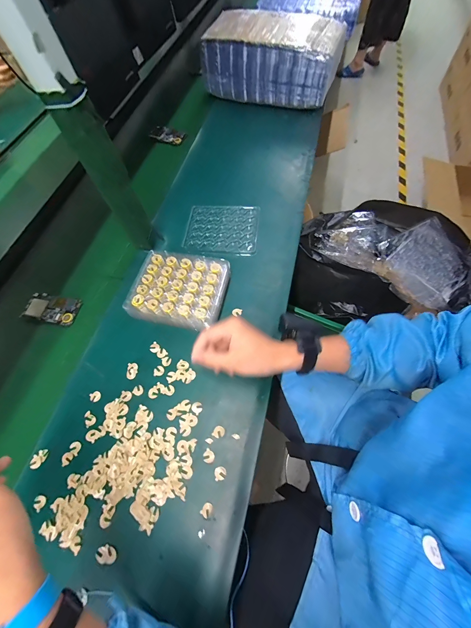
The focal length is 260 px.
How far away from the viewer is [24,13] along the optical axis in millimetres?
255

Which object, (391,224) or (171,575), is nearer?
(171,575)

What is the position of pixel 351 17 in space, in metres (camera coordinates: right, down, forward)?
(0.434, -1.112, 0.963)

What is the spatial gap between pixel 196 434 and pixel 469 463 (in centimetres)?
33.3

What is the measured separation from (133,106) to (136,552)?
4.689 ft

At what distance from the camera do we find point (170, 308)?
18.39 inches

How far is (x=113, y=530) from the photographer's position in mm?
362

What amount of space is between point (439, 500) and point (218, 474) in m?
0.271

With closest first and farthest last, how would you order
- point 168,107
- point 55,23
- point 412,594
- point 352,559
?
point 412,594, point 352,559, point 55,23, point 168,107

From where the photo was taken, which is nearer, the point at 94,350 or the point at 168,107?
the point at 94,350

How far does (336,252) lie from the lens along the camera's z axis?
659 mm

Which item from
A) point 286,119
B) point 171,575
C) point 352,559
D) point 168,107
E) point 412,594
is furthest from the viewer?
point 168,107

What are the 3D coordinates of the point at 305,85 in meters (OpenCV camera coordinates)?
(0.205, -0.667, 0.747)

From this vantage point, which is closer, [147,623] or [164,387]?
[147,623]

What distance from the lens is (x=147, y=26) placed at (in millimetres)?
823

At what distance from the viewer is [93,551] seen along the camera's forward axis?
0.350 metres

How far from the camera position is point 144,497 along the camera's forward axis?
37.5 centimetres

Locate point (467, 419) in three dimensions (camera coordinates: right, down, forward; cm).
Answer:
(21.8, 9.9, 24.1)

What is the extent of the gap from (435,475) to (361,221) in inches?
26.17

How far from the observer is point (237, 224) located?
60.6 centimetres

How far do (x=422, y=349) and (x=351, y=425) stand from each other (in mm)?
193

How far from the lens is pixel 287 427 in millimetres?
606

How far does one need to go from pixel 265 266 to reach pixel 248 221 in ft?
0.444
